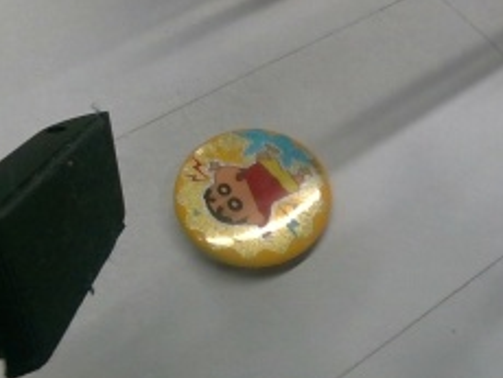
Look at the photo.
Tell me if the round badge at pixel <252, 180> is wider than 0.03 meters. Yes.
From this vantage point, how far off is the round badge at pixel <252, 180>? 13.3 centimeters.
